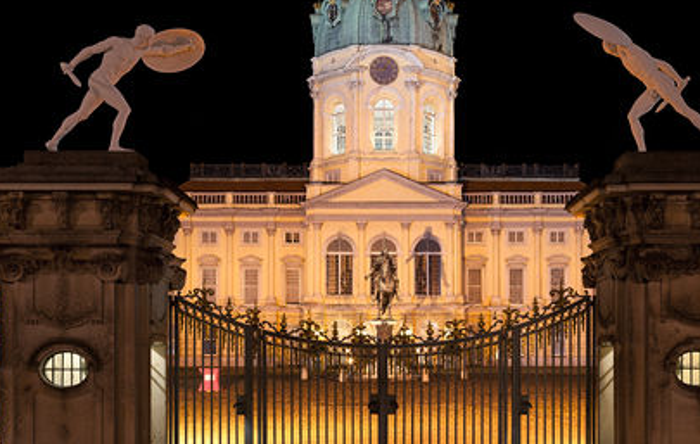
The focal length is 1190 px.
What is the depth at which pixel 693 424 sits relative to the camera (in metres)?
12.9

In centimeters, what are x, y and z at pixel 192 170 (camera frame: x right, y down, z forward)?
(-1020, -338, 7725)

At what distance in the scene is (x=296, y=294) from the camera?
72.1 metres

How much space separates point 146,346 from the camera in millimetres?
13294

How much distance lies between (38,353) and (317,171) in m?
61.2

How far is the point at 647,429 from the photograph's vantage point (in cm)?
1290

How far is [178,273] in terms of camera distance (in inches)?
584

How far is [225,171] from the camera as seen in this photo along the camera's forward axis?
78.0 meters

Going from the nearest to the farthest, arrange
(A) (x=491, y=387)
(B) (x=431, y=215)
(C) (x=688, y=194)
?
(C) (x=688, y=194), (A) (x=491, y=387), (B) (x=431, y=215)

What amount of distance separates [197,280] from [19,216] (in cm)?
5898

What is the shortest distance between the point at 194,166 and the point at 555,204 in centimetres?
2352

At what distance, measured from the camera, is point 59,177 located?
501 inches

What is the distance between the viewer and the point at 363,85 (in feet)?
233

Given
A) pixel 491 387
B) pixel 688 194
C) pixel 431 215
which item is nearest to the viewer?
pixel 688 194

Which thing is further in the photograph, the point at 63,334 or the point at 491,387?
the point at 491,387

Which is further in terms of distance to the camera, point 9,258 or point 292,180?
point 292,180

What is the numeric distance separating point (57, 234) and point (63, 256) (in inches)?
10.0

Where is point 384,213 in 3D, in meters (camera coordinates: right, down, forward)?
(2.02, -0.51, 69.12)

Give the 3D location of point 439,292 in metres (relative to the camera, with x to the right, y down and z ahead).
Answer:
(5.26, 4.13, 69.39)

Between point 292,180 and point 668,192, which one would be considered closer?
point 668,192

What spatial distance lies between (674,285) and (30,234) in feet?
23.1

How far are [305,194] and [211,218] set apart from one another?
576 cm

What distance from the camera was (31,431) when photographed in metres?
13.0
